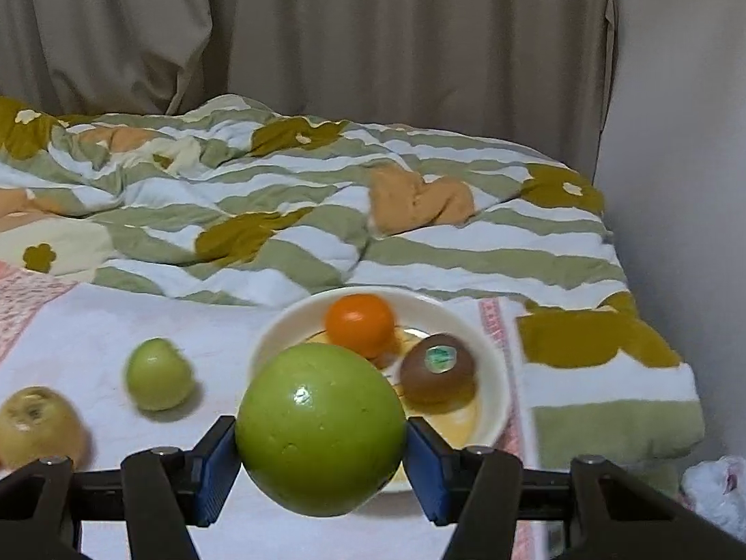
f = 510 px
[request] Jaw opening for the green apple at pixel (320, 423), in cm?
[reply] 4.3 cm
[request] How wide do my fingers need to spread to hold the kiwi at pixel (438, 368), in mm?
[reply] 58 mm
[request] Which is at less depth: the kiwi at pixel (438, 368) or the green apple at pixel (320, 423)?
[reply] The green apple
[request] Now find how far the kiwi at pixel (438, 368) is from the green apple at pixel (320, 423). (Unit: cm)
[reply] 25.8 cm
